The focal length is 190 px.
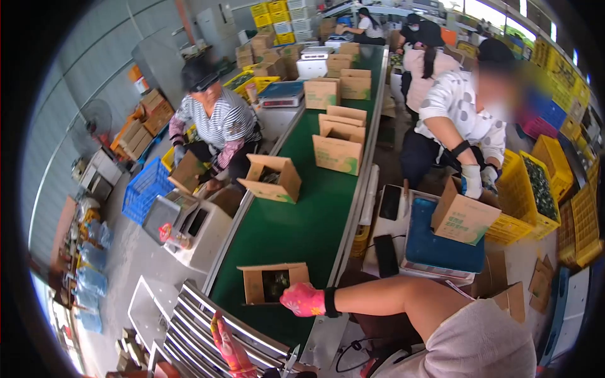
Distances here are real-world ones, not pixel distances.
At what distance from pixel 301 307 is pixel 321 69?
2606 mm

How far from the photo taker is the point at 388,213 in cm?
123.2

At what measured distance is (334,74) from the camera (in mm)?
1382

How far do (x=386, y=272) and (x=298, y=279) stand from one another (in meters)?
0.352

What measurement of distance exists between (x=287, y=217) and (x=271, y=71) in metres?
1.954

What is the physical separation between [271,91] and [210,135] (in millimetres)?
707

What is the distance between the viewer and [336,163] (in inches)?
30.92

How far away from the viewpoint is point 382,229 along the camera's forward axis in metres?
0.759

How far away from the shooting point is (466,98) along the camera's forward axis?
55.1 centimetres

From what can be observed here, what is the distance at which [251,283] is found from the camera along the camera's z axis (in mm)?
487

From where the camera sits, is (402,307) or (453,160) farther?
(453,160)

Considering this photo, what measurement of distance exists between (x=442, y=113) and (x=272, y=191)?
0.660 meters

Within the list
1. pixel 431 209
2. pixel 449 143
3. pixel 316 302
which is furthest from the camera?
pixel 431 209

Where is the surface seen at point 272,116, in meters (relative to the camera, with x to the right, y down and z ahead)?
(-0.376, -0.668, 1.477)

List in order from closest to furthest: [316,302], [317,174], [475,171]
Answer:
[316,302]
[475,171]
[317,174]

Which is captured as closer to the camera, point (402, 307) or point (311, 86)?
point (402, 307)

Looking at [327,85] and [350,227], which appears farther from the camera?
[327,85]

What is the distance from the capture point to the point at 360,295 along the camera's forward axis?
329mm

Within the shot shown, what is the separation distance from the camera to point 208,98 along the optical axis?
2.343 ft

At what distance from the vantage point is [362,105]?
121.2cm

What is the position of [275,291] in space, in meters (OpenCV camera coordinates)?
(-0.123, 0.273, 0.503)

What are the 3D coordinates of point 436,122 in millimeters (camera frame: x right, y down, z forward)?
(375, -235, 495)

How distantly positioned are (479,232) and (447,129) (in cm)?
35.9
